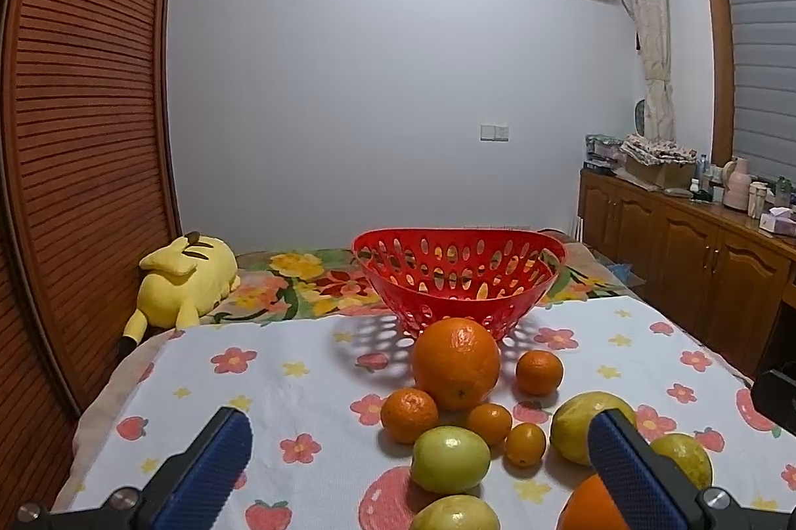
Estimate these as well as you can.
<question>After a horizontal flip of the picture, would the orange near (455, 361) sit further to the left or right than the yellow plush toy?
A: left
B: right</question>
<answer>A</answer>
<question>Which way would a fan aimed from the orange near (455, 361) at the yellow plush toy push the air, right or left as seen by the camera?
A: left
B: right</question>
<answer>A</answer>
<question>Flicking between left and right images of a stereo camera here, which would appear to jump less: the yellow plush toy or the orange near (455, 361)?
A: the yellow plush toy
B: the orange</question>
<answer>A</answer>
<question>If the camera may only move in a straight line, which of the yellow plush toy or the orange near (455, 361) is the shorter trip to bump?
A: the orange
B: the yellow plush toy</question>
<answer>A</answer>
